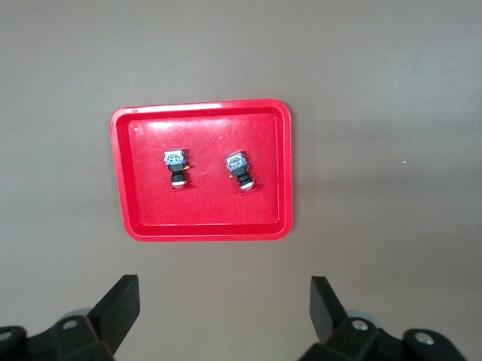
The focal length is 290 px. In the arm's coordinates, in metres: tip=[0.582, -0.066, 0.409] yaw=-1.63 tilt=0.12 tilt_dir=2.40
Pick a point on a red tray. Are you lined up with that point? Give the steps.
Red tray: pixel (203, 226)
Going straight down, the gripper lands at: (253, 179)
Offset right in the picture ≈ -0.103 m
Offset up in the picture ≈ -0.100 m
Picture right, in the arm's axes = (cos(yaw), sin(yaw)) = (cos(-1.63), sin(-1.63)) = (-0.059, -0.998)
Picture up, in the arm's axes = (-sin(yaw), cos(yaw)) = (0.998, -0.059)
Move = offset right × picture right + offset up × picture up = -0.103 × (-0.059, -0.998) + (-0.100) × (0.998, -0.059) = (-0.094, 0.109) m
Target = tip + move = (0.582, -0.066) + (-0.094, 0.109) = (0.488, 0.043) m
Length of the move = √((-0.094)² + 0.109²) = 0.144 m
Lined up (within 0.02 m)? 0.144 ≥ 0.02, so no
